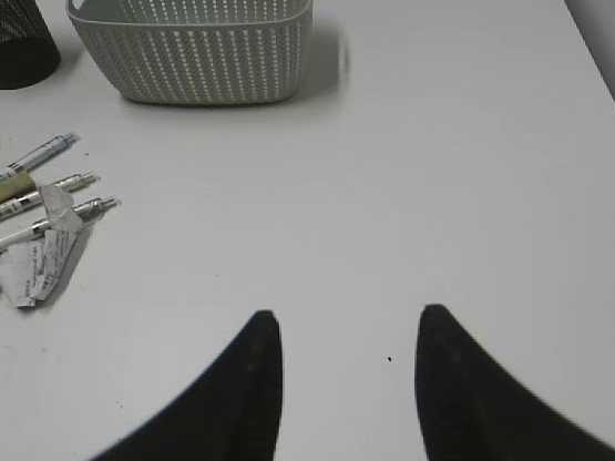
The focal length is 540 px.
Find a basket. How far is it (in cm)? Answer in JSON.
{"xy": [194, 48], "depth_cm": 45.3}
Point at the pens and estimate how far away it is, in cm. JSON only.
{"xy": [28, 200], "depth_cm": 43.5}
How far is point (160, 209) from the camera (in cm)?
43.6
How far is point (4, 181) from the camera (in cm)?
44.8
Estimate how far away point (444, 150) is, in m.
0.477
